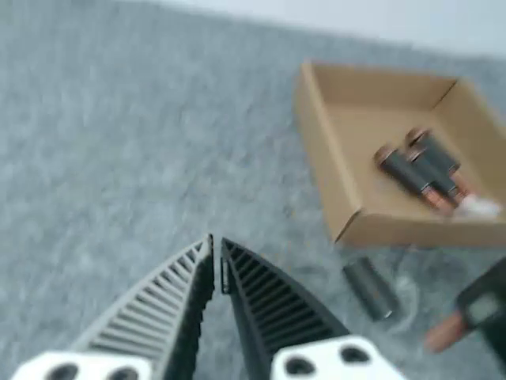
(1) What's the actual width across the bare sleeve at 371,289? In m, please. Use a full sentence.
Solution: The real-world width of the bare sleeve at 371,289 is close to 0.019 m.
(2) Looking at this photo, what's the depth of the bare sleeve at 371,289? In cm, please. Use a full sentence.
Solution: The distance from the camera to the bare sleeve at 371,289 is 19.7 cm.
